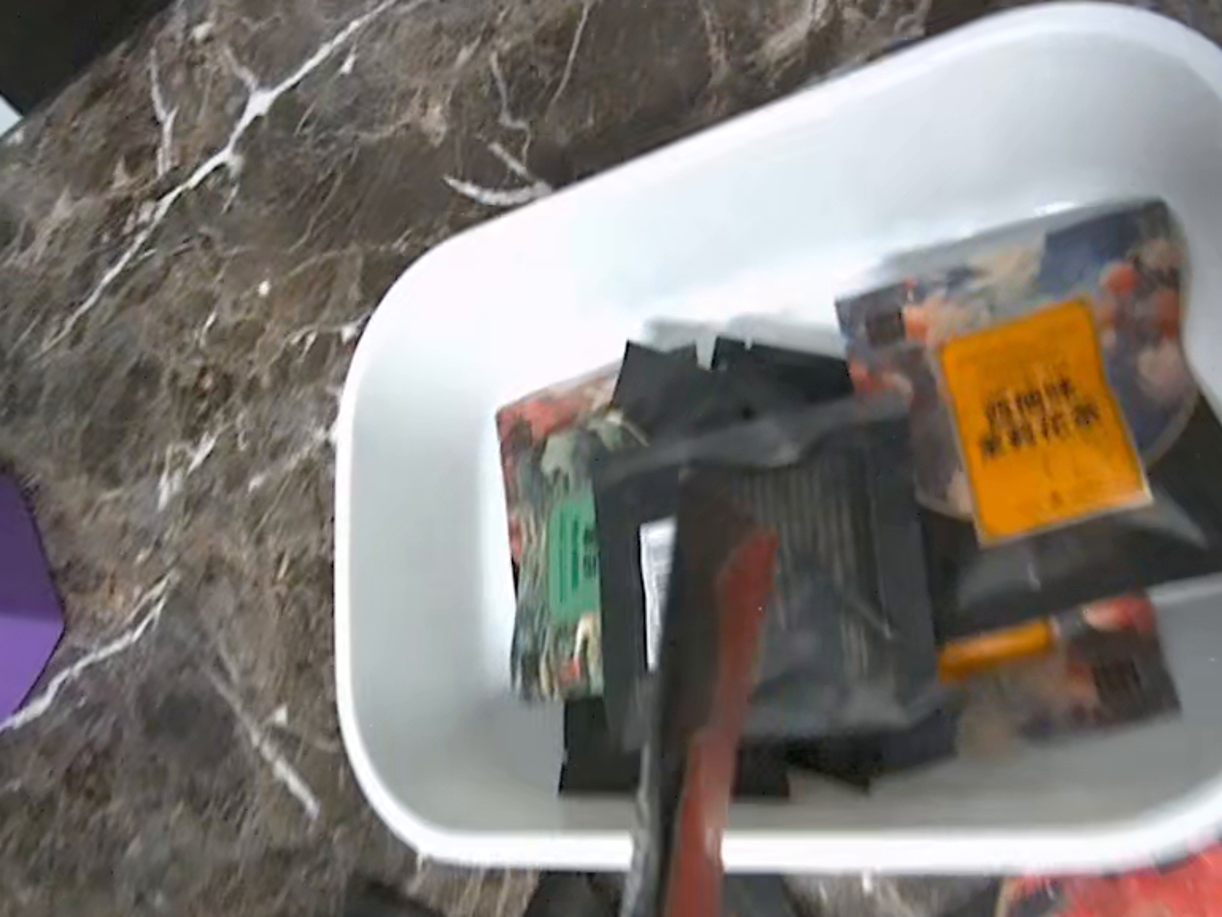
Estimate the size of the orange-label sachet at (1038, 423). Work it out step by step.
Physical size ≈ 4.9 cm
Edge pixels: (1011, 321), (1066, 525)
Size in pixels = √((1066 - 1011)² + (525 - 321)²) = 211 px
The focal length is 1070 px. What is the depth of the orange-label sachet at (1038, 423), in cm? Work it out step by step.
Distance = focal length · physical size / size in pixels = 1070 · 4.9 / 211 = 24.8 cm
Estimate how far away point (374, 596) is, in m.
0.32
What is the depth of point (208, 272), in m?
0.48
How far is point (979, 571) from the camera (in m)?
0.26
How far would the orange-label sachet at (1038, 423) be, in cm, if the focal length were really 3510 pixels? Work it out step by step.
Distance = focal length · physical size / size in pixels = 3510 · 4.9 / 211 = 81.5 cm
